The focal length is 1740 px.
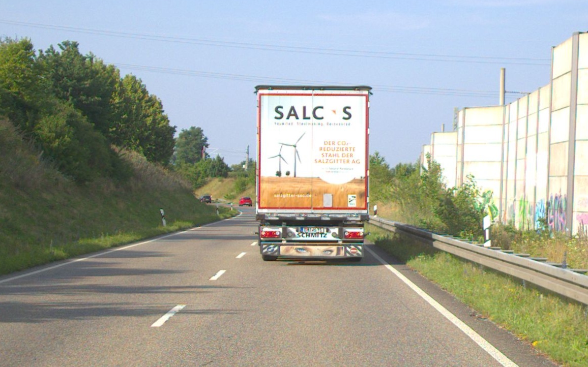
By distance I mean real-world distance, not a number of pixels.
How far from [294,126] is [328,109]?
0.84 m

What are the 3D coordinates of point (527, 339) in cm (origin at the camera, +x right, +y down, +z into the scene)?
(259, 173, 1929)

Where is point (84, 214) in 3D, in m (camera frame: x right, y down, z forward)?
(-8.62, 1.27, 71.78)

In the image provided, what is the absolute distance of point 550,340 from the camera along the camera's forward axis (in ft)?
59.4

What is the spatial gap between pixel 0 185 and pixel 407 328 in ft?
137

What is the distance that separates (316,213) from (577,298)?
1875 cm

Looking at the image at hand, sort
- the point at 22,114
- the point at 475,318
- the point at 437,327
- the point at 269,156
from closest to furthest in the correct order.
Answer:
the point at 437,327 < the point at 475,318 < the point at 269,156 < the point at 22,114

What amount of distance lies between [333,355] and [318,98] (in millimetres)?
21290

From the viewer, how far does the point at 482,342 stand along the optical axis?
19296 mm

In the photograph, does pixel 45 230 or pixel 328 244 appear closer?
pixel 328 244

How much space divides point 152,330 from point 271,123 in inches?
721

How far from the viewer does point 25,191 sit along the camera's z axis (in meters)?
65.9

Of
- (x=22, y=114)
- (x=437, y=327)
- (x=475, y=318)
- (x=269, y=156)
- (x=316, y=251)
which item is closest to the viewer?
(x=437, y=327)

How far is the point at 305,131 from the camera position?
38411 mm

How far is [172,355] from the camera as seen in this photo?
1742cm

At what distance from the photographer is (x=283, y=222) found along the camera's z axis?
3841 centimetres

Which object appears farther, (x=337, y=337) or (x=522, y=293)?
(x=522, y=293)

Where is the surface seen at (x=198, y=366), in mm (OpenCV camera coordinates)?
(-896, 1700, 16297)

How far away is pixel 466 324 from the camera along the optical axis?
22144mm

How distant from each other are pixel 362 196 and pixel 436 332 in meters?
17.9

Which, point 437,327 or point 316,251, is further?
point 316,251

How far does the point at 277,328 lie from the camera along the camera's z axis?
21037mm

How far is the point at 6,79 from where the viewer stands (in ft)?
245
